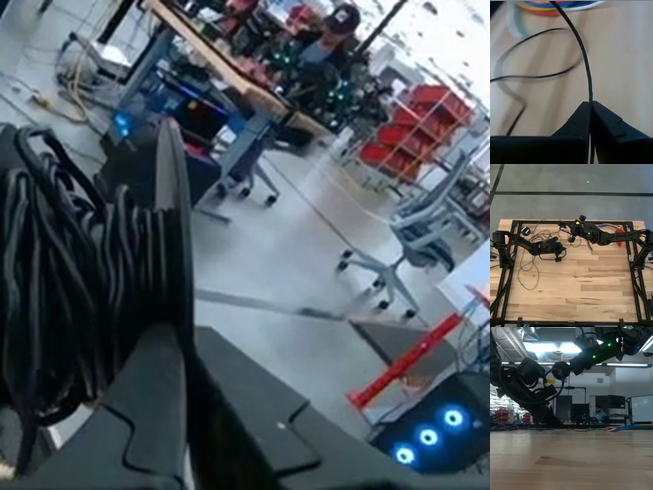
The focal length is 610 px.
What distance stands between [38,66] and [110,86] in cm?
47.5

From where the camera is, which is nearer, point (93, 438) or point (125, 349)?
point (93, 438)

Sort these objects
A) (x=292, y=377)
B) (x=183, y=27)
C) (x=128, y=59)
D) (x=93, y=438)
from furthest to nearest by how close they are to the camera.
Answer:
(x=128, y=59) > (x=183, y=27) > (x=292, y=377) > (x=93, y=438)

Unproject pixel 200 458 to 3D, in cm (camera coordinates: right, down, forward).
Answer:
(-0.6, 3.0, 8.4)

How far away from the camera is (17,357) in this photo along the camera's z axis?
0.113m

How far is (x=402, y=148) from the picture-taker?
206.68 inches

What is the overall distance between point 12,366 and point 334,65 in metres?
3.679

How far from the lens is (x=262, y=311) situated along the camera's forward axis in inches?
115.23

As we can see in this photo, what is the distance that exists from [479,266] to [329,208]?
45.87 inches

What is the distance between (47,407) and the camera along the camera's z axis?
0.378 ft

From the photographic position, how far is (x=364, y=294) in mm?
4229

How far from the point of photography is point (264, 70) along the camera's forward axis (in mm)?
3449

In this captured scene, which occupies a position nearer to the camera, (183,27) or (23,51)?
(183,27)

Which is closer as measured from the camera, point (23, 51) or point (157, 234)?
point (157, 234)

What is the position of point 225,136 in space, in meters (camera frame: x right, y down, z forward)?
(-0.121, -0.586, 3.328)

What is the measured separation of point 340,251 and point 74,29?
2494 mm

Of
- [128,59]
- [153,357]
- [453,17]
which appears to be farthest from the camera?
[453,17]

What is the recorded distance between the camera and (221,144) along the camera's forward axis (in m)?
3.334

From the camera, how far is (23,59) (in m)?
3.444

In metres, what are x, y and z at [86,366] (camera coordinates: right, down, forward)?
(-0.031, 0.024, 0.115)

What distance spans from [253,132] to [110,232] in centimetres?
321.0

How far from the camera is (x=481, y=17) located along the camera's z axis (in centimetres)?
505.6

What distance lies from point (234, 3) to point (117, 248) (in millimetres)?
3764
